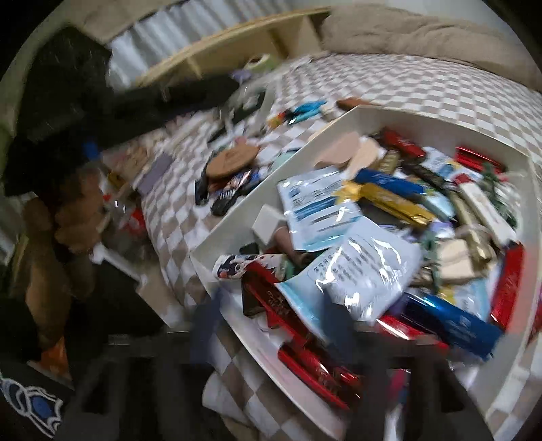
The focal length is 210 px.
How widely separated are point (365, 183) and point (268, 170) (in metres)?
0.18

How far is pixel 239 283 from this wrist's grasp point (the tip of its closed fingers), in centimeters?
8.1

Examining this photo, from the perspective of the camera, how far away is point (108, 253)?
22.35 inches

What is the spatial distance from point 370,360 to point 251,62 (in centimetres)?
113.1

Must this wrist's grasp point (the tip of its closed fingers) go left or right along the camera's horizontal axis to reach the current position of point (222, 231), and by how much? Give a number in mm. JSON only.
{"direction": "left", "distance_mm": 54}

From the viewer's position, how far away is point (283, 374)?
0.11 metres

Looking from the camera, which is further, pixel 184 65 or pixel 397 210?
pixel 184 65

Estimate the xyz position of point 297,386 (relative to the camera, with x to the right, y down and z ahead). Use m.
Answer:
(0.015, 0.096, 0.107)

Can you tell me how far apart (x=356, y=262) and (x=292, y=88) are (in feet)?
2.12

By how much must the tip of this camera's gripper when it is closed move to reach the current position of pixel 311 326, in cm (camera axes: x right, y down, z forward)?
(2.4, 2.4, -0.4)

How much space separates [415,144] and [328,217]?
0.17 m

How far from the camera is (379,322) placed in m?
0.11

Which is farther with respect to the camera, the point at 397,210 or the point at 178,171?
the point at 178,171

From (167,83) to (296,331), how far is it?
0.17 m

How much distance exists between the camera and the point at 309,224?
18.3cm

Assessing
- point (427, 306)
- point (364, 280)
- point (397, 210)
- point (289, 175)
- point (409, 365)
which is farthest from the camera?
point (289, 175)

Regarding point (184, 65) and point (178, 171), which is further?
point (184, 65)

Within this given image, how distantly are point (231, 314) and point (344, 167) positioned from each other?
8.58 inches

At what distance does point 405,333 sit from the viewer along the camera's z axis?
10.1cm

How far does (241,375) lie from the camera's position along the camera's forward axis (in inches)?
6.12

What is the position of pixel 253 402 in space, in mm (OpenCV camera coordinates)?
(-17, 144, 136)

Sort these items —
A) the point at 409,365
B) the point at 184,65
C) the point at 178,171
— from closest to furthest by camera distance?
the point at 409,365, the point at 178,171, the point at 184,65

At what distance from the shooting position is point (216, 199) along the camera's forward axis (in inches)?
11.87

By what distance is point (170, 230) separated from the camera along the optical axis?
32.9 centimetres

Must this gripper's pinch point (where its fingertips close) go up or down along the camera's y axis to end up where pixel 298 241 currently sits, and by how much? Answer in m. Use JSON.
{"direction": "up", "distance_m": 0.030}

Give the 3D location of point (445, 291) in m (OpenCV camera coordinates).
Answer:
(0.127, 0.042, 0.111)

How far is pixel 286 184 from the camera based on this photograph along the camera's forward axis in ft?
0.74
